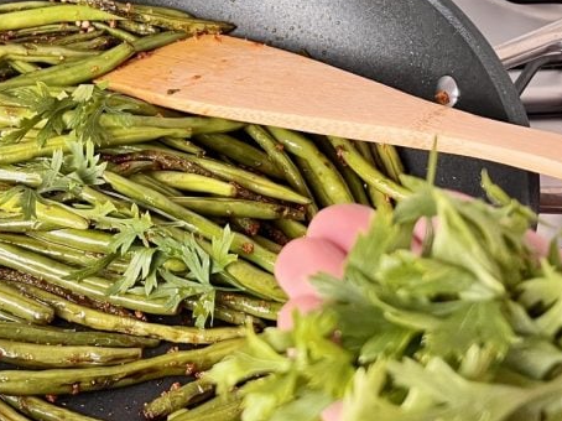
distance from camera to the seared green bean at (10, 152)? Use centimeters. approx. 46.8 cm
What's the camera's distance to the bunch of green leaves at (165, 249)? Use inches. approx. 17.6 in
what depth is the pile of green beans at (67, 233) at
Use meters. approx. 0.461 m
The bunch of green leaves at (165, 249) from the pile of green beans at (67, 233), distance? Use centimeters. approx. 3.8 cm
